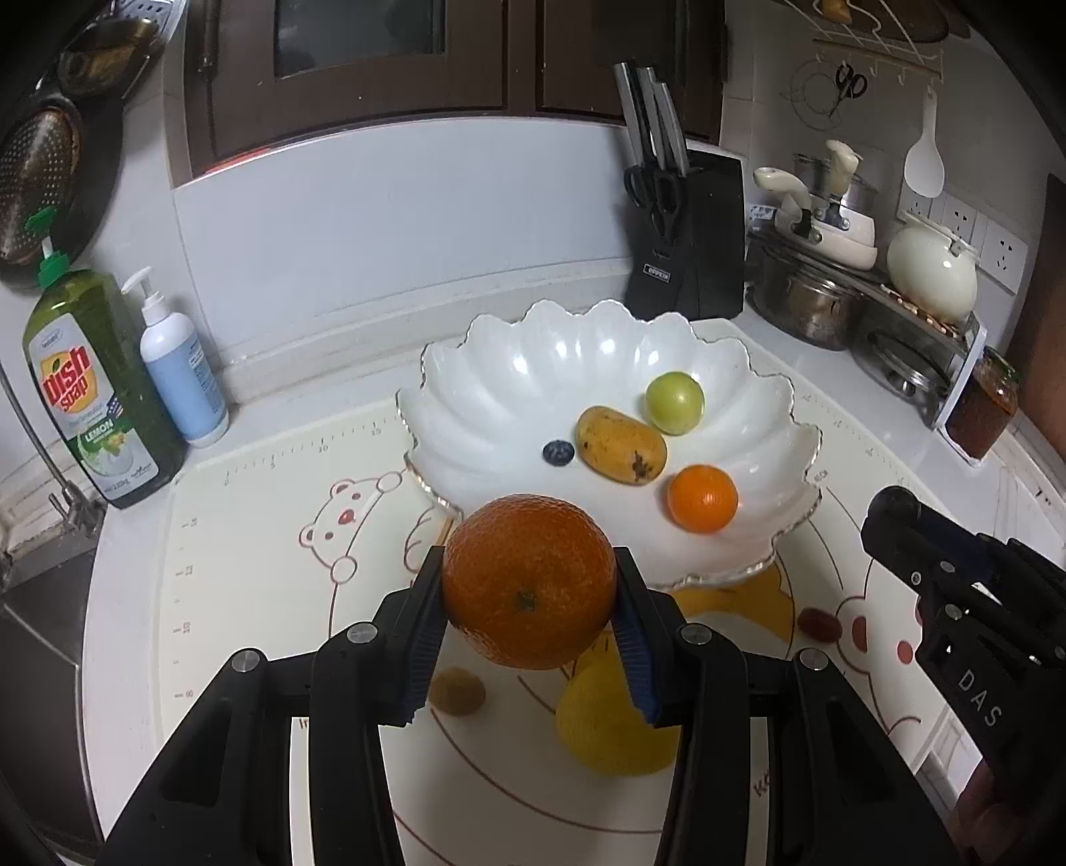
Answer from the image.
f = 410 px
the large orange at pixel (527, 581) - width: 42 millimeters
